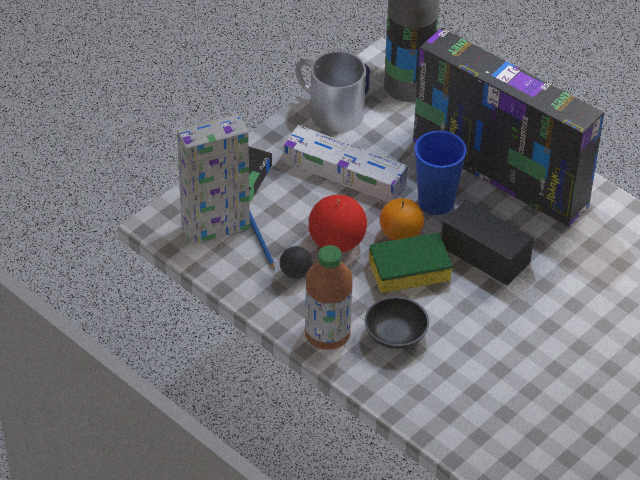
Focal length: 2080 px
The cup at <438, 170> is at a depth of 2.93 m.
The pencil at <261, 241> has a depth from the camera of 2.97 m.
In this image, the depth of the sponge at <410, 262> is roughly 2.91 m.
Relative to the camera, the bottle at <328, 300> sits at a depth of 2.77 m.
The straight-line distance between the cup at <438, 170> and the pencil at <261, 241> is 0.27 m.
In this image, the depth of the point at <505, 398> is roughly 2.79 m.
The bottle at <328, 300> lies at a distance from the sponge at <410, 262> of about 0.19 m.
